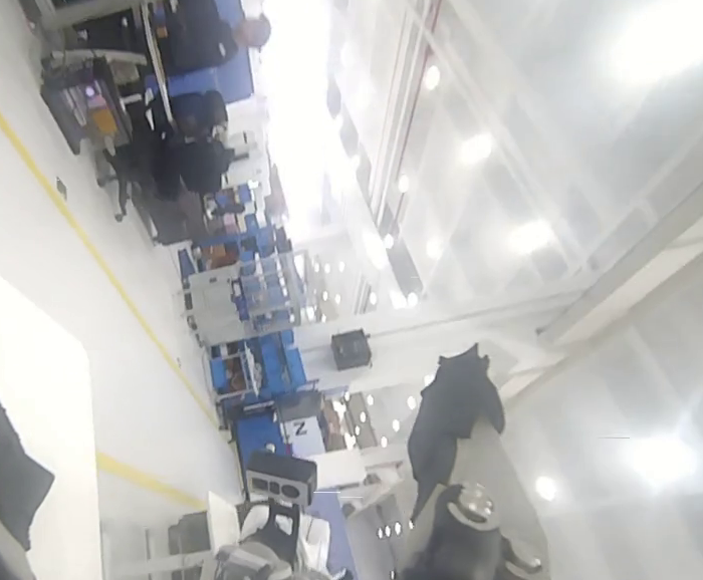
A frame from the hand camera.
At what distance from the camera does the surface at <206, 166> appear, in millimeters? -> about 3771 millimeters
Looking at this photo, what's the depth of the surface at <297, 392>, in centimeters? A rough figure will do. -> about 615 centimeters
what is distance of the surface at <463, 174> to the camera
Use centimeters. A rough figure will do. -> about 596 centimeters
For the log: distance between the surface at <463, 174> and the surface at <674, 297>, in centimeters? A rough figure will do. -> about 242 centimeters
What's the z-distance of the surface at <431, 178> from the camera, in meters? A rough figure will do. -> about 6.52 meters
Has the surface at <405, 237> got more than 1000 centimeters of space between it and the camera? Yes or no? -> no
